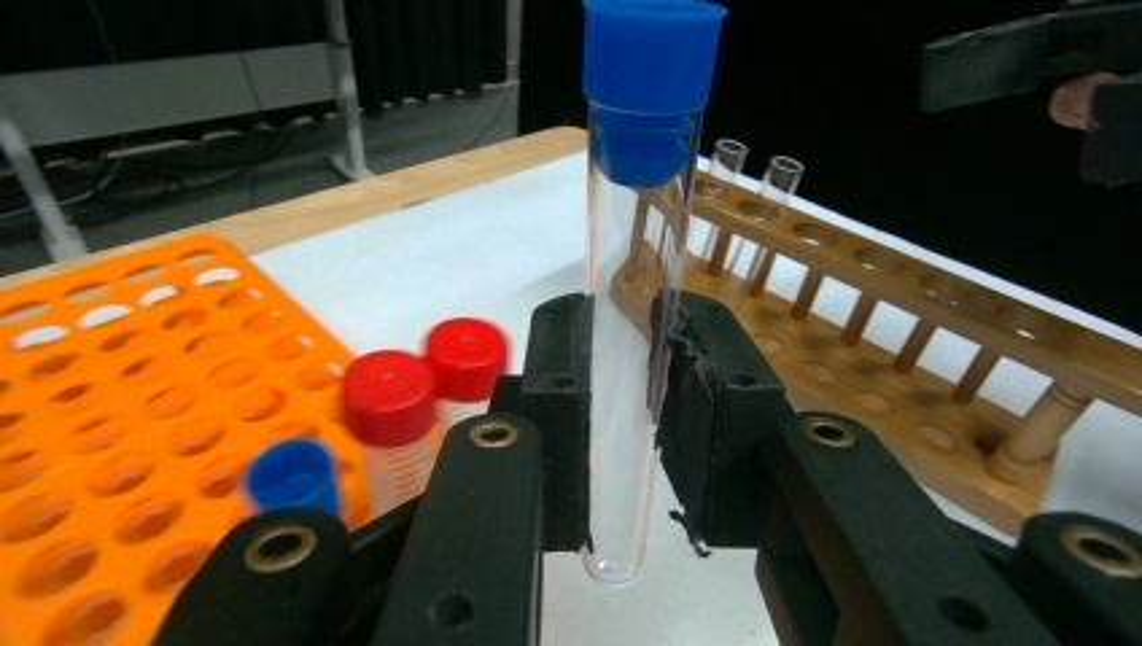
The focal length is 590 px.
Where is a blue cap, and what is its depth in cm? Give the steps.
Position in the image: (292, 477)
Edge pixels: (246, 477), (335, 477)
Span in pixels = 335 - 246 = 89 px
Physical span ≈ 1.5 cm
Depth = focal length · physical span / span in pixels = 590 · 1.5 / 89 = 9.9 cm
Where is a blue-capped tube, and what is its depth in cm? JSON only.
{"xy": [653, 36], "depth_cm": 5.4}
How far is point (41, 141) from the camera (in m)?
1.276
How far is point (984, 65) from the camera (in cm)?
21.7
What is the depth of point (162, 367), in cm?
22.4
